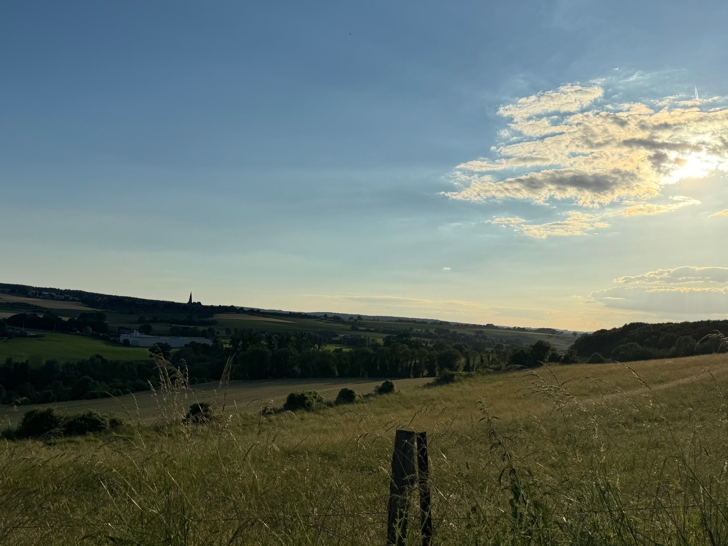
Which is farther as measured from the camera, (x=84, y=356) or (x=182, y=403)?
(x=84, y=356)

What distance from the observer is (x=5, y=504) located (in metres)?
4.36

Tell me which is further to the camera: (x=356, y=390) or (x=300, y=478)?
(x=356, y=390)

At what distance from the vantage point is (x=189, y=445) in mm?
4950

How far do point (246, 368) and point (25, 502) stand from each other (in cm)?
6281

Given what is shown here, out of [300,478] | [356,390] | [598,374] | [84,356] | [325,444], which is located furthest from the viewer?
[84,356]

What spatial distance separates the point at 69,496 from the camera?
9378 mm

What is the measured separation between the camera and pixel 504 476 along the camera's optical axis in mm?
5638

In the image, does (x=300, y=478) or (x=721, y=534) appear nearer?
(x=721, y=534)

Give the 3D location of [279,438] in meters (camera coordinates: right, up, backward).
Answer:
(-2.70, -5.32, -18.08)

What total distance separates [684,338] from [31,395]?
6143 cm

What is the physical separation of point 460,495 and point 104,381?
5568 centimetres

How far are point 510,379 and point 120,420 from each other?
97.7ft

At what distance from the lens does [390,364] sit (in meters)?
71.1

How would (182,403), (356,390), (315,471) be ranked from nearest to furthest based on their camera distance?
(182,403), (315,471), (356,390)

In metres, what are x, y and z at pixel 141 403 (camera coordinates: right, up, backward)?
(-17.34, -10.22, -44.13)

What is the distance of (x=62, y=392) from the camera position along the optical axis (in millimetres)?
50305

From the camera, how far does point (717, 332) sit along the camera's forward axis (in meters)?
5.78

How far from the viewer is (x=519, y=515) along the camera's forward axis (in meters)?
3.71

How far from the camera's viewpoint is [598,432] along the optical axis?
15.1ft

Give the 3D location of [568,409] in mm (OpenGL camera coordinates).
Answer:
(1632, -1088, -4455)

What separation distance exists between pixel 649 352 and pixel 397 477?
57755mm

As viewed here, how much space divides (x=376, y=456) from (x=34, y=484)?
6610 mm
